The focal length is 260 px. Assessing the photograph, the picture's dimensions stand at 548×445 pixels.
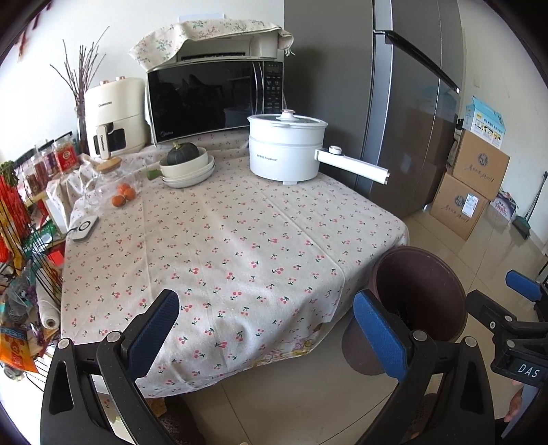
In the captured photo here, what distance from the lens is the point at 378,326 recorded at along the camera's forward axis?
0.234 feet

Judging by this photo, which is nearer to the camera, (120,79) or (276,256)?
(276,256)

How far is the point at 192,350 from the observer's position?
0.762ft

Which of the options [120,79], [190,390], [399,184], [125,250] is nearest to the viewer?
[190,390]

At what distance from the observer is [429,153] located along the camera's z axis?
727 mm

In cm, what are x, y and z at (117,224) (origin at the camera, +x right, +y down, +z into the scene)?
(-37.5, -1.8, 42.9)

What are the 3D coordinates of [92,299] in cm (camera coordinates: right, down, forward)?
(-31.3, 12.2, 26.3)

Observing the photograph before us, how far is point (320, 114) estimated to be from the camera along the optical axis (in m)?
0.724

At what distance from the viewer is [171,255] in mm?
364

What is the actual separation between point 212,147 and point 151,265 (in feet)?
1.599

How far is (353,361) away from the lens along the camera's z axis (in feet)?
1.468

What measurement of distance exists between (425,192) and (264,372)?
1.172m

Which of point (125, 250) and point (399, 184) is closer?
point (125, 250)

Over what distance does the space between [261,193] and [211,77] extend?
0.404 metres

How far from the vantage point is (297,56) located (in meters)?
0.680

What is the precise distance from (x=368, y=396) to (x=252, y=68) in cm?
102.6

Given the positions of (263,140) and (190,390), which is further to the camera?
(263,140)

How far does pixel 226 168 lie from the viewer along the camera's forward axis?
66.0 centimetres

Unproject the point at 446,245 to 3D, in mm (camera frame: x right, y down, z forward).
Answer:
(956, 77, 823)

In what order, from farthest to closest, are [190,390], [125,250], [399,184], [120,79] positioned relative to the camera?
1. [399,184]
2. [120,79]
3. [125,250]
4. [190,390]

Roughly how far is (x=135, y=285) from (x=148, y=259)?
0.208 ft

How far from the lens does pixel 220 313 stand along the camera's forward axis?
0.266 metres

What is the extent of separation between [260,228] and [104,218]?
43.0cm
